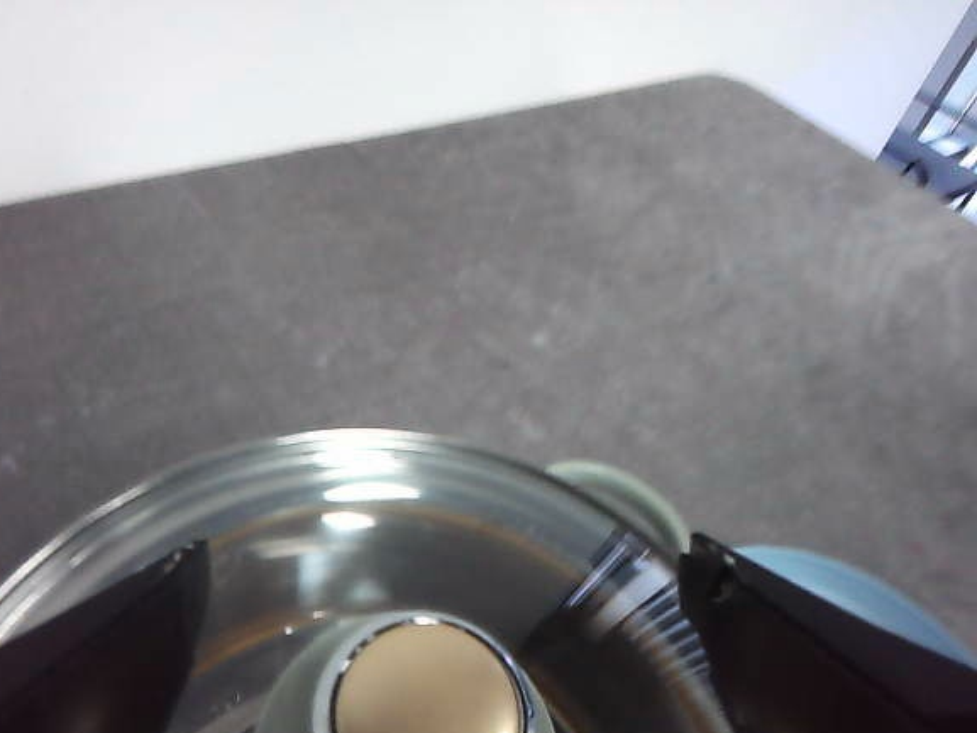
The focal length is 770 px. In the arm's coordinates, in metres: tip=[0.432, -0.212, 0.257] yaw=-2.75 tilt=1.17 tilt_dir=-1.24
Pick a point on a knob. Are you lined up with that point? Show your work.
Knob: at (432, 713)
Where the gripper would land, going straight down: (418, 682)
Offset right in the picture ≈ 0.003 m
Offset up in the picture ≈ -0.007 m
Picture right, in the arm's axes = (cos(yaw), sin(yaw)) = (cos(-2.75), sin(-2.75)) = (-0.924, -0.382)
Picture up, in the arm's axes = (-sin(yaw), cos(yaw)) = (0.382, -0.924)
Move = offset right · picture right + offset up · picture up = 0.003 · (-0.924, -0.382) + (-0.007) · (0.382, -0.924) = (-0.005, 0.005) m
New position = tip + move = (0.432, -0.212) + (-0.005, 0.005) = (0.427, -0.207) m
Length of the move = √((-0.005)² + 0.005²) = 0.007 m
Lined up (within 0.02 m)? 0.007 < 0.02, so yes
